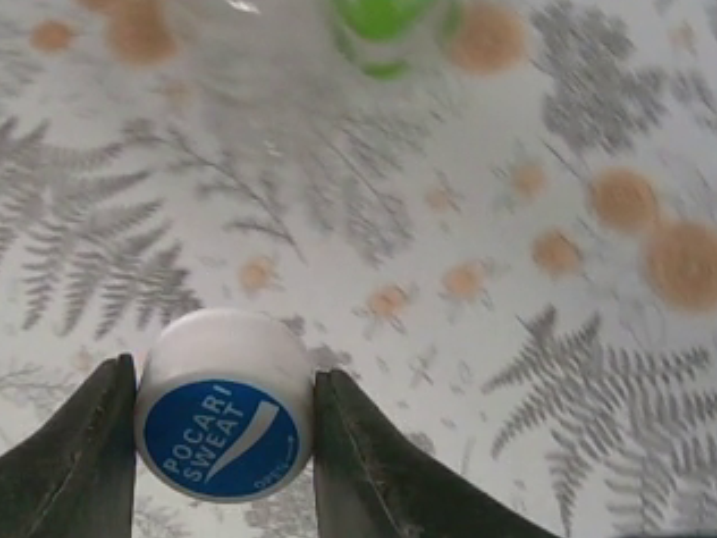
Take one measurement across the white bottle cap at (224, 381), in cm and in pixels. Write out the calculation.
Actual size ≈ 3.1 cm
Edge pixels: (224, 309), (224, 502)
Size in pixels = 502 - 309 = 193 px
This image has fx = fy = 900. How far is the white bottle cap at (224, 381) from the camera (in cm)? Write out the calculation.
Depth = focal length · actual size / size in pixels = 900 · 3.1 / 193 = 14.5 cm
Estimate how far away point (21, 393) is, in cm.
42.4
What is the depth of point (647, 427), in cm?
36.8
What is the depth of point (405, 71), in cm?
42.4
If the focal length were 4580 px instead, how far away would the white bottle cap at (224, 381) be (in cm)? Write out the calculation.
Depth = focal length · actual size / size in pixels = 4580 · 3.1 / 193 = 73.6 cm
